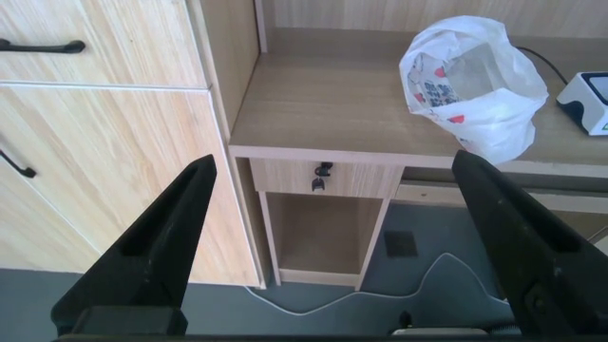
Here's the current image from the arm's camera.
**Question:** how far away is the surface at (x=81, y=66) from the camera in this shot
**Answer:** I'd say 424 mm.

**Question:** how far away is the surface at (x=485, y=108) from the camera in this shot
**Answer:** I'd say 460 mm.

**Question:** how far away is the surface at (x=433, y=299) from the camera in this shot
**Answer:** I'd say 981 mm.

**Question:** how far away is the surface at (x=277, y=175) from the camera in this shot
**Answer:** I'd say 580 mm.

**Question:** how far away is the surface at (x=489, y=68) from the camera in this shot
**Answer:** I'd say 623 mm.

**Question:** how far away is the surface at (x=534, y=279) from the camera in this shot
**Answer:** I'd say 83 mm.

